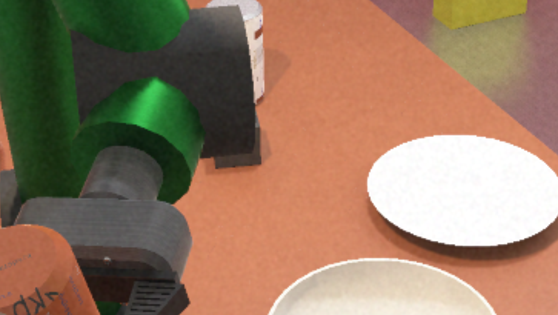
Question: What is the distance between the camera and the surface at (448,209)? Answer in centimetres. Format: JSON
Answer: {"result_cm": 119.2}

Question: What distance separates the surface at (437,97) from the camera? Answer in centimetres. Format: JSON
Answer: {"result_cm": 139.3}

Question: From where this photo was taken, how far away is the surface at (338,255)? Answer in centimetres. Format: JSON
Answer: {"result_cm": 113.8}

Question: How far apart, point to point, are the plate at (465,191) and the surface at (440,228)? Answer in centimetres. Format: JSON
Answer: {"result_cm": 7.3}

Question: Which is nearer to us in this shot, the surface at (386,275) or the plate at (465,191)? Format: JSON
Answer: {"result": "surface at (386,275)"}

